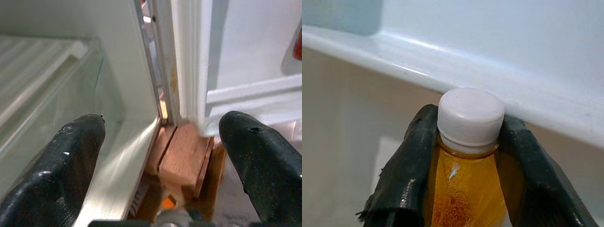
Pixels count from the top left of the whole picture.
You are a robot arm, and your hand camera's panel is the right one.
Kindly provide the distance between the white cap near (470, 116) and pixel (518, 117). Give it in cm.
About 2.6 cm
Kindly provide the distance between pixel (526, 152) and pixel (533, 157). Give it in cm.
About 0.3 cm
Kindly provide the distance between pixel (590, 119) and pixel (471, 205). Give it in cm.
About 6.7 cm
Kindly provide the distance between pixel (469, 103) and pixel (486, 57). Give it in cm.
About 6.2 cm
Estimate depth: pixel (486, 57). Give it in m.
About 0.130 m
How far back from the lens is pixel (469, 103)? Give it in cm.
About 7.9 cm
